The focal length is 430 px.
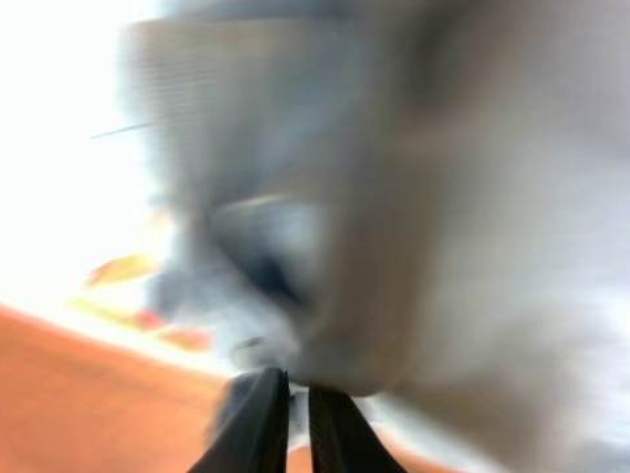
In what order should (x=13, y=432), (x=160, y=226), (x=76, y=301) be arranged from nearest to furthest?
(x=160, y=226) → (x=76, y=301) → (x=13, y=432)

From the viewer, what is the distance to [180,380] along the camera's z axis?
0.147 m

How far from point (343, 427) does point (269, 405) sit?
1.4cm

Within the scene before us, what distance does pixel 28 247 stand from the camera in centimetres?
13.1

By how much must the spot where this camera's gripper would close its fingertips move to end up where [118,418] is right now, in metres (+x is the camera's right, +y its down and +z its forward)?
(-0.071, 0.036, 0.066)

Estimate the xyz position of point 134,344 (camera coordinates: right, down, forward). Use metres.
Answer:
(-0.062, 0.037, 0.142)

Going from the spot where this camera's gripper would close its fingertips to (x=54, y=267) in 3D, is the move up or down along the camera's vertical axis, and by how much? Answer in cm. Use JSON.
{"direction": "up", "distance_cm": 2.4}

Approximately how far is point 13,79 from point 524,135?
0.121 meters

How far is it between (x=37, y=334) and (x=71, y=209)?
0.060 m

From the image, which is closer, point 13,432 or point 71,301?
point 71,301

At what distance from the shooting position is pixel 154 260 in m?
0.122

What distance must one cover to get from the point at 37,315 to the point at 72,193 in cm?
5.7

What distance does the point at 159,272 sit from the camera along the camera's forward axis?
124 mm

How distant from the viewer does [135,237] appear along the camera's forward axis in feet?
0.396

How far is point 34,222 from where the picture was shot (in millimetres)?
126

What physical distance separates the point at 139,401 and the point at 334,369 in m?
0.090

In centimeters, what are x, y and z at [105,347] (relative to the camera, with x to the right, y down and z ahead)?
(-7.4, 3.9, 14.7)

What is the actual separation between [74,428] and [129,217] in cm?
10.7

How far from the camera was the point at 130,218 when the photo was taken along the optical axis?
0.387 feet

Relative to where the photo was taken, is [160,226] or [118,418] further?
[118,418]

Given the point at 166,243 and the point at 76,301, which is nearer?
the point at 166,243

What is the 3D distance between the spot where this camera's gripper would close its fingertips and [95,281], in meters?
0.081

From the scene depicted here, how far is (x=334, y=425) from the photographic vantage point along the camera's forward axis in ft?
0.217

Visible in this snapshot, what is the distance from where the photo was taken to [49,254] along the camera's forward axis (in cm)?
13.1

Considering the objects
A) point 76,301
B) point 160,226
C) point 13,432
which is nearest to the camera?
point 160,226

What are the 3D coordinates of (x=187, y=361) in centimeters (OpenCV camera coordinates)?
(-4.2, 4.2, 13.9)
